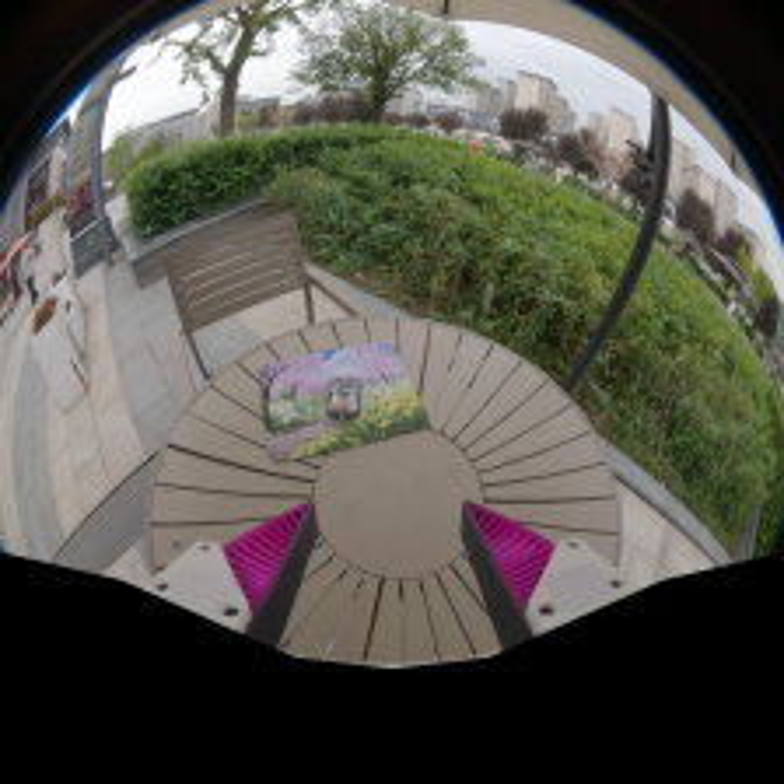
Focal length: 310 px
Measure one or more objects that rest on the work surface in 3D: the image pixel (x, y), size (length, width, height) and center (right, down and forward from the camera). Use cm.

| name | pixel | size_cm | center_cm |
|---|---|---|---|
| colorful floral puzzle | [334, 400] | [26.6, 21.7, 3.2] | [-9.4, -0.5, 52.5] |

